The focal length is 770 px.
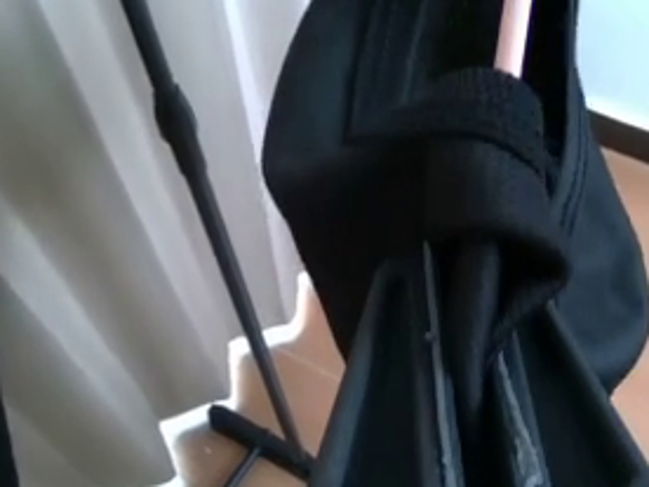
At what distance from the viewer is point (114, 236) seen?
1.013 m

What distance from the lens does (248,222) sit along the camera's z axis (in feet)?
4.101

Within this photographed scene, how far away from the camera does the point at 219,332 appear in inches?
54.37

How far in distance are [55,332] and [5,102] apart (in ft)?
0.913

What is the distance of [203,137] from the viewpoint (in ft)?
3.608

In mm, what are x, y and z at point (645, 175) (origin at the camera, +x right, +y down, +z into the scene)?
(721, -154, 1677)

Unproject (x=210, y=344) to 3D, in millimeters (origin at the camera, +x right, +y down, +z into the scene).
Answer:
(-189, 173, 1314)

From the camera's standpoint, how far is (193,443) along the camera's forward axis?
1.391 m

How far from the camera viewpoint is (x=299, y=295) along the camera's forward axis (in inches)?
59.94

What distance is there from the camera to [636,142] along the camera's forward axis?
1.669 m

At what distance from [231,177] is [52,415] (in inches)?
16.42

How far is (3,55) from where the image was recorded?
2.599 feet

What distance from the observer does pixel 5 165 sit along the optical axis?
2.926 ft

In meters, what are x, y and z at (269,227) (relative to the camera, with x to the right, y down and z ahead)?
(-0.086, -0.025, 1.274)

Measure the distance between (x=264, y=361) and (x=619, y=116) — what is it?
3.460 feet
